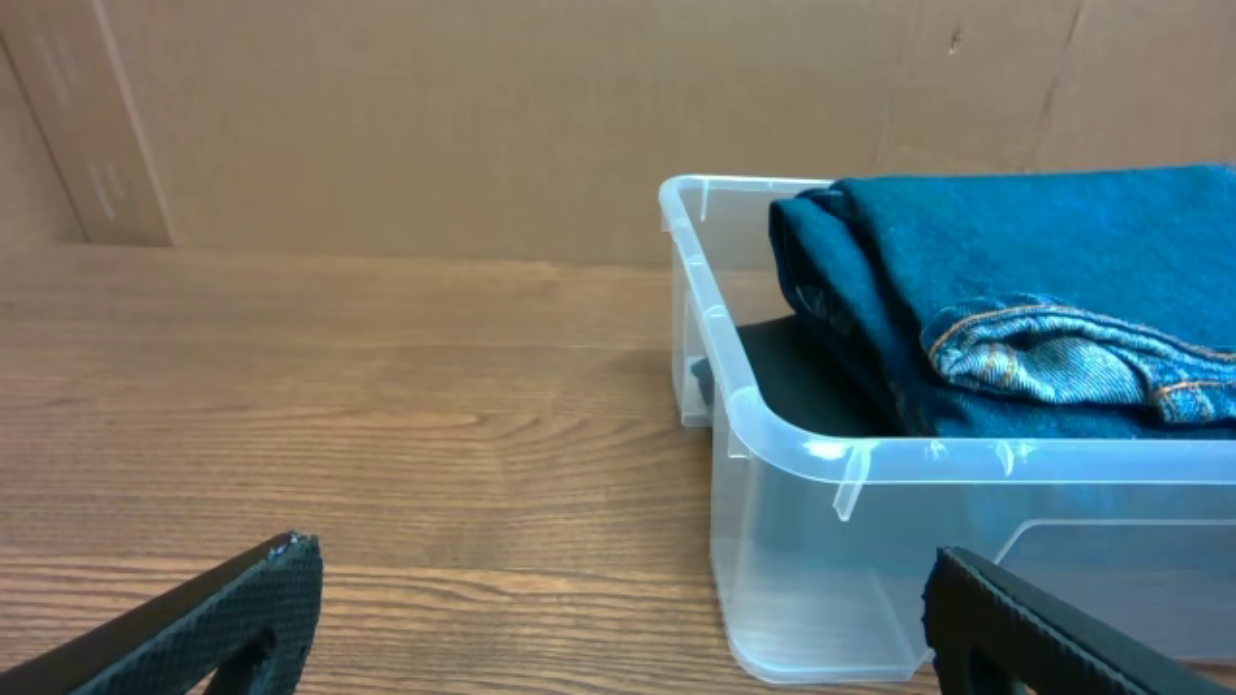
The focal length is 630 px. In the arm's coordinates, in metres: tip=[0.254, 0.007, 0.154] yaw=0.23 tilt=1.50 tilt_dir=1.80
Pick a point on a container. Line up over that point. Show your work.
Container: pixel (1101, 514)
Where the gripper would land: below the image
Error right in the image ≈ 0.152 m
Error up in the image ≈ 0.076 m
Image right, in the arm's axes = (cos(yaw), sin(yaw)) = (cos(0.23), sin(0.23)) = (0.974, 0.228)
Image up, in the arm's axes = (-sin(yaw), cos(yaw)) = (-0.228, 0.974)
Move = error right · image right + error up · image up = 0.152 · (0.974, 0.228) + 0.076 · (-0.228, 0.974) = (0.131, 0.109) m
Target = tip + move = (0.254, 0.007) + (0.131, 0.109) = (0.385, 0.116) m
Length of the move = √(0.131² + 0.109²) = 0.170 m
Lined up before moving (within 0.02 m)? 0.170 ≥ 0.02, so no
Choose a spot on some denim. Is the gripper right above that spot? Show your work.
Denim: pixel (1092, 253)
Where the gripper would land: below the image
Error right in the image ≈ 0.235 m
Error up in the image ≈ 0.226 m
Image right, in the arm's axes = (cos(yaw), sin(yaw)) = (cos(0.23), sin(0.23)) = (0.974, 0.228)
Image up, in the arm's axes = (-sin(yaw), cos(yaw)) = (-0.228, 0.974)
Move = error right · image right + error up · image up = 0.235 · (0.974, 0.228) + 0.226 · (-0.228, 0.974) = (0.177, 0.274) m
Target = tip + move = (0.254, 0.007) + (0.177, 0.274) = (0.431, 0.281) m
Length of the move = √(0.177² + 0.274²) = 0.326 m
Lined up (within 0.02 m)? 0.326 ≥ 0.02, so no
